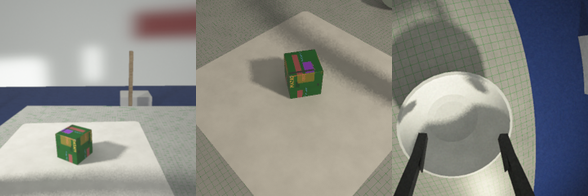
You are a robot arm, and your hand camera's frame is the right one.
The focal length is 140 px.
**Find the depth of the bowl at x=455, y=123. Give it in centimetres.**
17.4 cm

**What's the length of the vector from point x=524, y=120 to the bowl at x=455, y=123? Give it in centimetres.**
10.5 cm

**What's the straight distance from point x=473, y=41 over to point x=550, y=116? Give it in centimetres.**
139.9 cm

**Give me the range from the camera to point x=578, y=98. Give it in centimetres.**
150.8 cm

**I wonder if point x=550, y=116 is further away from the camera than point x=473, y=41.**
yes

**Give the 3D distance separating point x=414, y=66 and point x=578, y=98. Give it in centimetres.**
178.6 cm

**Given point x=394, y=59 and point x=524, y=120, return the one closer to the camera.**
point x=394, y=59

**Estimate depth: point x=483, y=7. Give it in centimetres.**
16.1 cm

